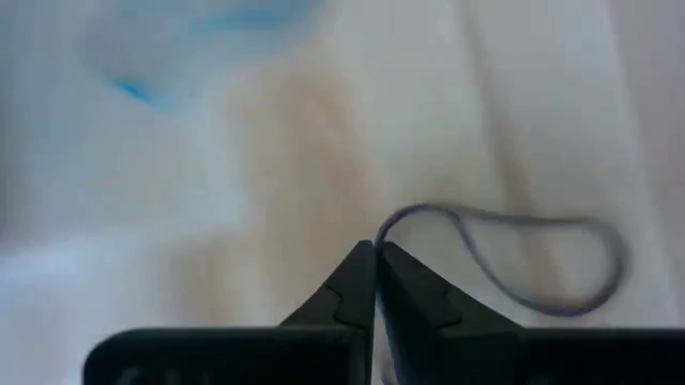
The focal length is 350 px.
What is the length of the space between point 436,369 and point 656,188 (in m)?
0.11

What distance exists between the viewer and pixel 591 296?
0.12m

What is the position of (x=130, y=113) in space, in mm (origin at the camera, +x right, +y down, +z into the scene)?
(-81, -31, 130)

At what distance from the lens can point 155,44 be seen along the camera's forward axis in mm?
128

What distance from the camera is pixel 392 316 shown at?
0.09 meters

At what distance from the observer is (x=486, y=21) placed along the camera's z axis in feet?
0.38

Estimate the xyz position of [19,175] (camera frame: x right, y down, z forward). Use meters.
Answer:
(-0.128, -0.008, 0.135)

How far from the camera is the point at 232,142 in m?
0.13

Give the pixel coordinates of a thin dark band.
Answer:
(514, 257)

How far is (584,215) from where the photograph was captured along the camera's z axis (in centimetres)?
11.6

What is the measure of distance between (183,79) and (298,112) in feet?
0.15

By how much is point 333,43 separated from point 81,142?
0.10 m

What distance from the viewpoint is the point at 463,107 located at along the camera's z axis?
11.8 centimetres

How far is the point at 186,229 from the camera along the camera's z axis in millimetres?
129

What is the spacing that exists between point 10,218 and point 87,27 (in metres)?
0.08
